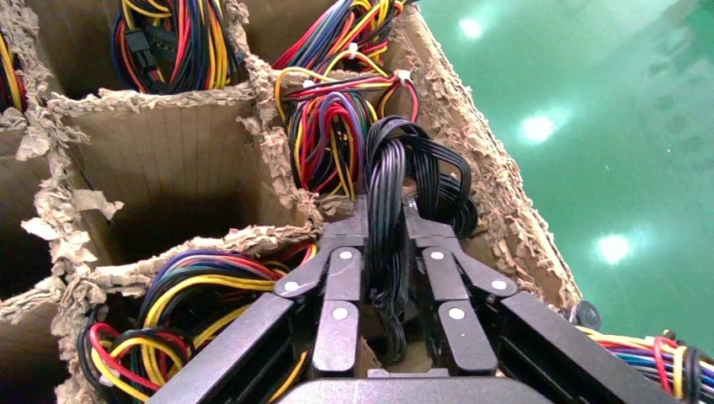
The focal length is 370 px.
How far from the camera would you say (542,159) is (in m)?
1.90

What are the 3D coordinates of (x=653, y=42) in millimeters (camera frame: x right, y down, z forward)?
(2316, -1289, 2863)

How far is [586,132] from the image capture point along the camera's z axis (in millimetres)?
2134

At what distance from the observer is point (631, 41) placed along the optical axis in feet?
9.01

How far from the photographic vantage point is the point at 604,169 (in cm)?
206.0

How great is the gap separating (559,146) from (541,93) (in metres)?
0.34

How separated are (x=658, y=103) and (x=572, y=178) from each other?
1281 mm

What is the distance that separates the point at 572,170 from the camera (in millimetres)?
1957

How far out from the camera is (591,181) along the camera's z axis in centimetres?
198.0

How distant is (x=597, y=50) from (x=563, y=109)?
79.2 centimetres

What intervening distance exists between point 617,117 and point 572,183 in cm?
79.0

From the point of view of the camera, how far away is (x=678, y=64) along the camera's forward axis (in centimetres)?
286.9

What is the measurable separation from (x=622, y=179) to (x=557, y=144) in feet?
1.55

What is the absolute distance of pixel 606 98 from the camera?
2.33 meters

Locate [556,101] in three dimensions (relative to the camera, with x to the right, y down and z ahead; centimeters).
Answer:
(114.8, -61.2, 213.0)

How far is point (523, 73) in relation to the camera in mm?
2112

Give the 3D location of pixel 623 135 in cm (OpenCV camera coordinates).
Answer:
(164.0, -44.2, 226.1)
